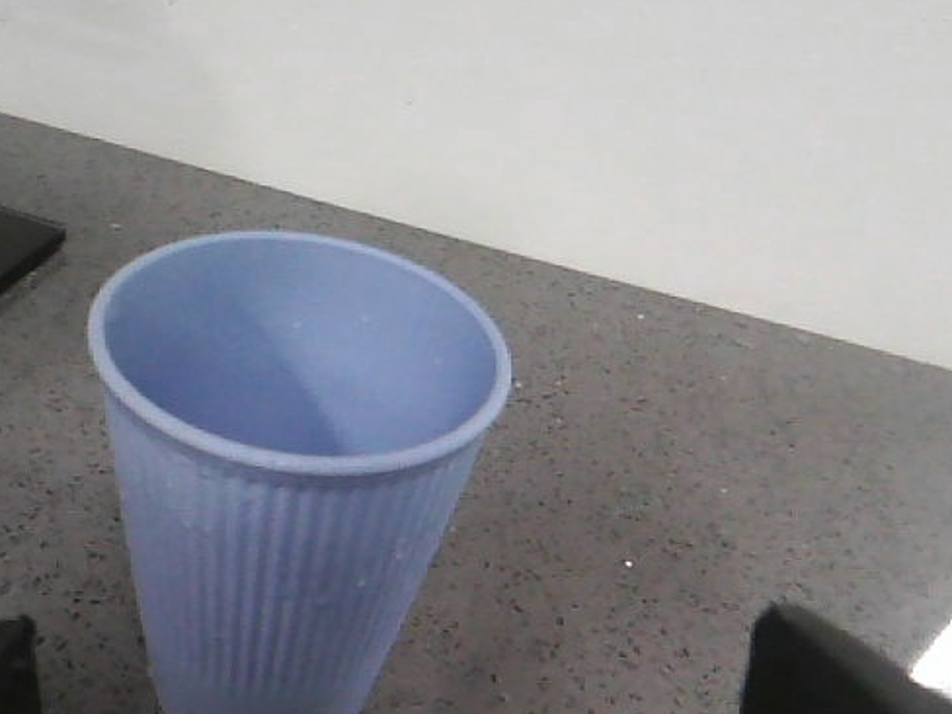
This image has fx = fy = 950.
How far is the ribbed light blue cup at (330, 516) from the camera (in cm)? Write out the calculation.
True size ≈ 11.3 cm
Endpoints: (277, 233), (364, 697)
Size in the image = √((364 − 277)² + (697 − 233)²) = 472 px
Distance = focal length × true size / size in the image = 950 × 11.3 / 472 = 22.7 cm
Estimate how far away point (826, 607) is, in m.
0.31
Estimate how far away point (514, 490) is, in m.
0.33
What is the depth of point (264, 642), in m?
0.20
